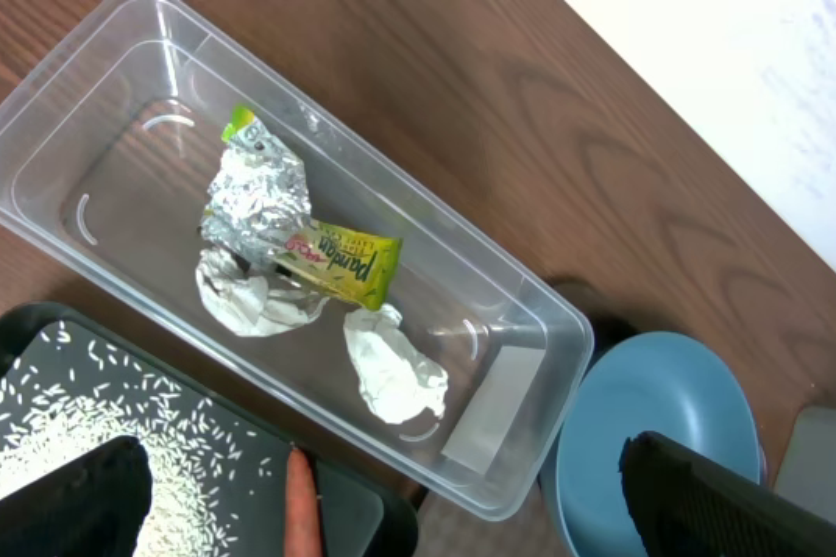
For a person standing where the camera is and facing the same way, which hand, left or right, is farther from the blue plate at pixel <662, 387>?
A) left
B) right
A
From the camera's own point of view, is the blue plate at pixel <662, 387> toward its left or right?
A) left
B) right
B
